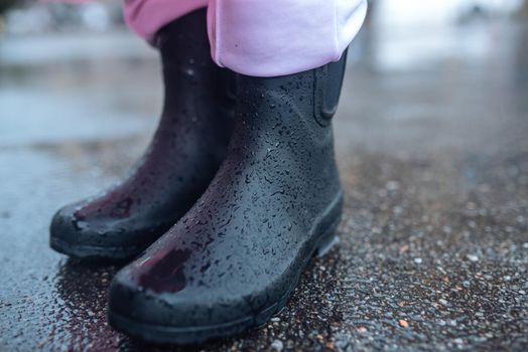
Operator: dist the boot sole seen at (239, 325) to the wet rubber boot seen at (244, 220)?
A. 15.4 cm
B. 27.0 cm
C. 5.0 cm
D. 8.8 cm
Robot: D
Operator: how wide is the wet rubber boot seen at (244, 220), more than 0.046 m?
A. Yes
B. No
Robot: A
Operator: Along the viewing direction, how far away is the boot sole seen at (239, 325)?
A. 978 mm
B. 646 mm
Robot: B
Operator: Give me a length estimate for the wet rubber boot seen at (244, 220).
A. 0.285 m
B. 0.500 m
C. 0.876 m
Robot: A
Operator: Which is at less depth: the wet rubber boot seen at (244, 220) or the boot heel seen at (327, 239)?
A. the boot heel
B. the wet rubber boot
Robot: B
